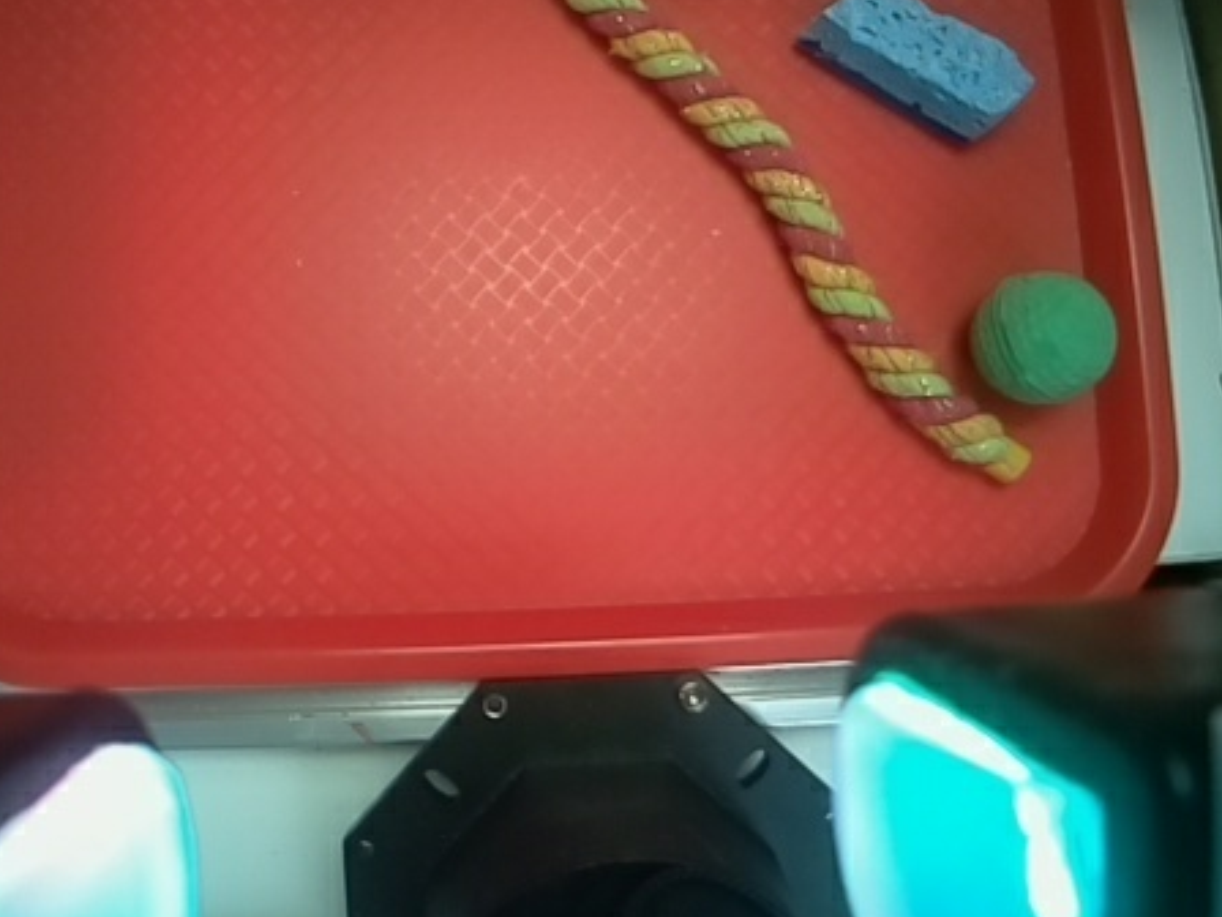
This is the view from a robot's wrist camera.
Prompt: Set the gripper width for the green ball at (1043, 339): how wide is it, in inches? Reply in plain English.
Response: The real-world width of the green ball at (1043, 339) is close to 1.6 in.

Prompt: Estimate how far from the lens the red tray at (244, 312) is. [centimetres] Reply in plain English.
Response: The red tray at (244, 312) appears at a camera distance of 29.0 cm.

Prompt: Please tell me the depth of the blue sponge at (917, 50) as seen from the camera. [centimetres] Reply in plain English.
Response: The camera is separated from the blue sponge at (917, 50) by 28.6 cm.

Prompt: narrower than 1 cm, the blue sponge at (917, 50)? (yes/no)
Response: no

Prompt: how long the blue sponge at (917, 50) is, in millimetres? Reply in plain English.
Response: The longest measurement of the blue sponge at (917, 50) is around 68 mm.

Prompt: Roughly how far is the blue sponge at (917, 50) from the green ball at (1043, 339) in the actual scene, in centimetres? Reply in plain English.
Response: The 3D distance between the blue sponge at (917, 50) and the green ball at (1043, 339) comes to 10.3 cm.

